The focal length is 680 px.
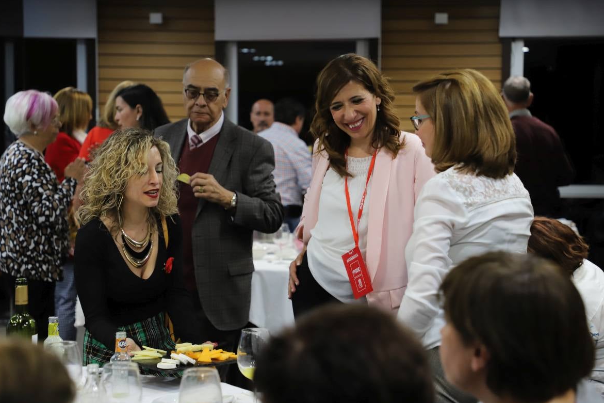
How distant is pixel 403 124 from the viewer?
7606 millimetres

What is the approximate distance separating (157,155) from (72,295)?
8.37ft

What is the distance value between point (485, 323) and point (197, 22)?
7.02 metres

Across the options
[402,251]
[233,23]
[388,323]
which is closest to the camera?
[388,323]

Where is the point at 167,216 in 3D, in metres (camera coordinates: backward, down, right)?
(-2.75, 0.06, -0.54)

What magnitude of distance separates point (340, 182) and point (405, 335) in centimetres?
174

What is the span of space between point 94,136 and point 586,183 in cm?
534

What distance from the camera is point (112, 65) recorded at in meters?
7.66

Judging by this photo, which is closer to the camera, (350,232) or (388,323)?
(388,323)

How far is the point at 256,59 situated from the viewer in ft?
27.3

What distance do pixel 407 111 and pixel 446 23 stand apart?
102cm

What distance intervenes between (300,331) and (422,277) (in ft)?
3.48

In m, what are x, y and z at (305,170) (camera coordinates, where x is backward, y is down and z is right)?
(-6.50, -0.29, 0.03)

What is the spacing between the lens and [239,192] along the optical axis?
3.26m

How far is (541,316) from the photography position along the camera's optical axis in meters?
1.10

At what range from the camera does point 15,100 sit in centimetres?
407

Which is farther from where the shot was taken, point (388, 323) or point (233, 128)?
point (233, 128)

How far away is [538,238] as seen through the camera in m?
2.34

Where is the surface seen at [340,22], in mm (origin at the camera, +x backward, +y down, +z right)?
(-7344, -1920, 411)

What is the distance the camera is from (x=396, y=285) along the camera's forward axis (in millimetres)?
2317

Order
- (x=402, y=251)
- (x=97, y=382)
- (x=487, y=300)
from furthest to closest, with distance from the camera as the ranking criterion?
(x=402, y=251), (x=97, y=382), (x=487, y=300)

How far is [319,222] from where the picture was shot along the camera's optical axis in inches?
102

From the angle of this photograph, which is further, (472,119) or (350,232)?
(350,232)
